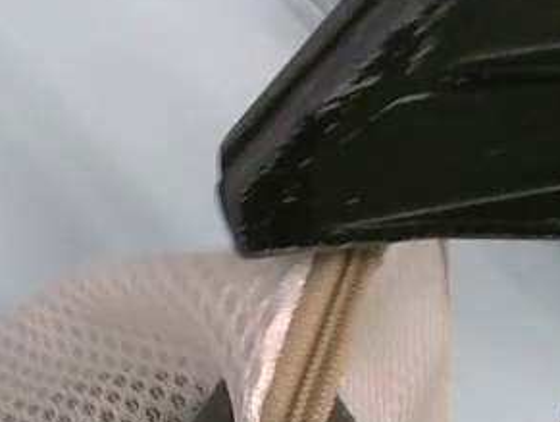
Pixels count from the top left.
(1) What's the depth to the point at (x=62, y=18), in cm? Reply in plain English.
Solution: The point at (x=62, y=18) has a depth from the camera of 42.1 cm.
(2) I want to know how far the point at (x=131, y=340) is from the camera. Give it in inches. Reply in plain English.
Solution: The depth of the point at (x=131, y=340) is 6.3 in.
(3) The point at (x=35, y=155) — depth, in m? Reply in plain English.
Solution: Measured from the camera, the point at (x=35, y=155) is 0.370 m away.
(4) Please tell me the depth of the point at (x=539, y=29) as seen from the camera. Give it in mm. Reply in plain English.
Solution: The point at (x=539, y=29) has a depth from the camera of 91 mm.
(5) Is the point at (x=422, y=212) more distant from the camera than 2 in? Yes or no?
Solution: Yes.
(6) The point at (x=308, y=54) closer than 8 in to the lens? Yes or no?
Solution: Yes.
